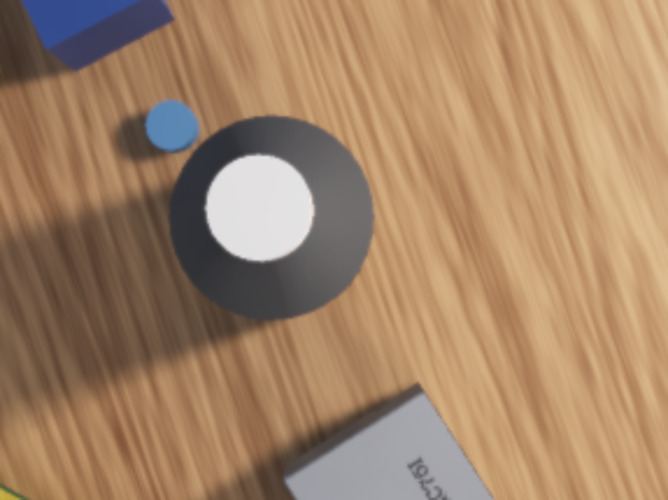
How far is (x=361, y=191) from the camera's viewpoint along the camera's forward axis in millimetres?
408

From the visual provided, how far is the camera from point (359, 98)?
21.14 inches

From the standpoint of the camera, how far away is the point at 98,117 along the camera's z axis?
53.9 centimetres

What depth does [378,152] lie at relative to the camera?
1.760ft

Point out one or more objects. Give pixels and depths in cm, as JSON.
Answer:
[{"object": "bottle", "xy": [271, 217], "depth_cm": 36.0}, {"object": "cap", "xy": [173, 126], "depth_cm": 52.4}]
